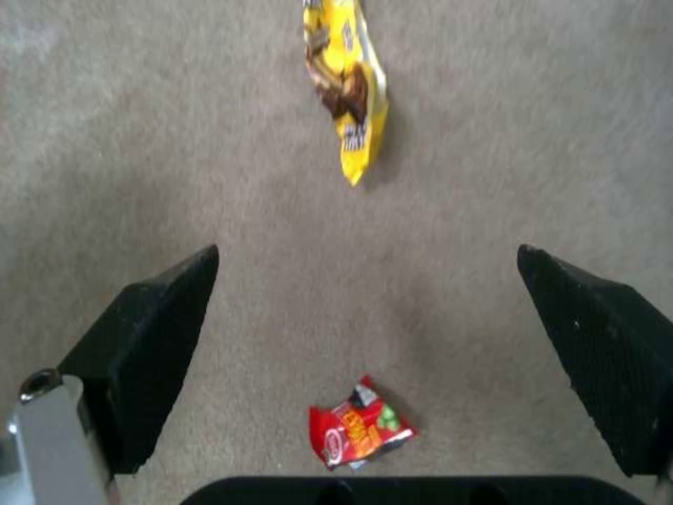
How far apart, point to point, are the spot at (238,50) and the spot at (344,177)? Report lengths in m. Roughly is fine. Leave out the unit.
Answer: 0.16
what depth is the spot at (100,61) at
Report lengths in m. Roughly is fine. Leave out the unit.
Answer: 0.38
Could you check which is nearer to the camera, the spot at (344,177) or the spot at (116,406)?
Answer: spot at (116,406)
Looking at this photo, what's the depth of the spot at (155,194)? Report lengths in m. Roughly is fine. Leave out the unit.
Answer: 0.32
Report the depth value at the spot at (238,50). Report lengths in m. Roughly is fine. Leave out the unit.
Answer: 0.35
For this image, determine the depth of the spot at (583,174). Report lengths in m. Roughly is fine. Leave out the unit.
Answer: 0.27
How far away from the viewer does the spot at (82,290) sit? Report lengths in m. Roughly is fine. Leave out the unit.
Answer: 0.30
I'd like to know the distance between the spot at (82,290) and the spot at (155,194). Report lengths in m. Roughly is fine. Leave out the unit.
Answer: 0.09
